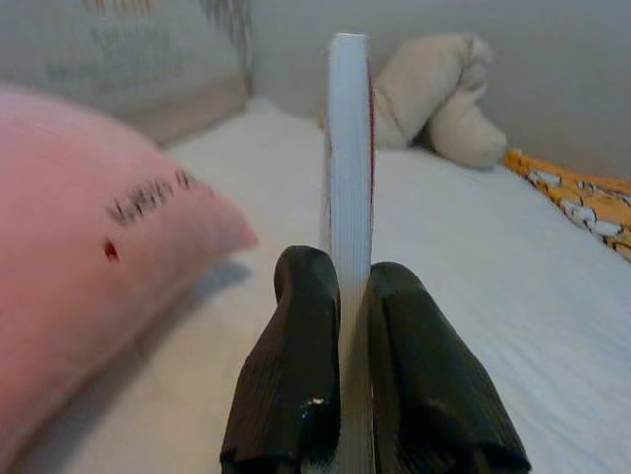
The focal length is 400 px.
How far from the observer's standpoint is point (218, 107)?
2.946 feet

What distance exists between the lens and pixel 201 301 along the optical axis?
1.170 feet

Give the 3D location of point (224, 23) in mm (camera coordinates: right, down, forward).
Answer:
(-212, -487, 907)

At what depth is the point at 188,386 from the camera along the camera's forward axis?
0.275 metres

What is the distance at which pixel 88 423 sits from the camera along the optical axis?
0.232 metres

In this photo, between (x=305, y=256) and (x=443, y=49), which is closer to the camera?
(x=305, y=256)

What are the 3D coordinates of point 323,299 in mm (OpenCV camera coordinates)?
(1, 12, 77)

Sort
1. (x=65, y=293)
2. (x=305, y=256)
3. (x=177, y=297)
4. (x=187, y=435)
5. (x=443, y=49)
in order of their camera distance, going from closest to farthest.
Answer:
(x=305, y=256), (x=65, y=293), (x=187, y=435), (x=177, y=297), (x=443, y=49)

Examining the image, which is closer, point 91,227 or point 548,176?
point 91,227

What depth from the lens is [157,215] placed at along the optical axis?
0.250m

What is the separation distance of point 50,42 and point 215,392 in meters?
0.425

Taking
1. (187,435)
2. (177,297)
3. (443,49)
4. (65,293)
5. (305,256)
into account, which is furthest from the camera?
(443,49)

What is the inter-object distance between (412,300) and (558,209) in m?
0.958

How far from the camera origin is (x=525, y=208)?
838mm

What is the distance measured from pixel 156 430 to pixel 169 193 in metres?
0.147

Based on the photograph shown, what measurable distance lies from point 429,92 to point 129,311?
0.958m

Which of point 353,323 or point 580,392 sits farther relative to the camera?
point 580,392

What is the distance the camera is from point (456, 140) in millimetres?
1027

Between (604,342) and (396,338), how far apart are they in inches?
19.53

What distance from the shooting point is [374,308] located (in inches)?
3.37

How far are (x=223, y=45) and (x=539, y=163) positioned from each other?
3.059 ft

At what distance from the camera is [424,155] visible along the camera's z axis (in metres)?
1.061

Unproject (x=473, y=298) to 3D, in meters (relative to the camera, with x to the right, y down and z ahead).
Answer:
(0.182, 0.070, 0.470)
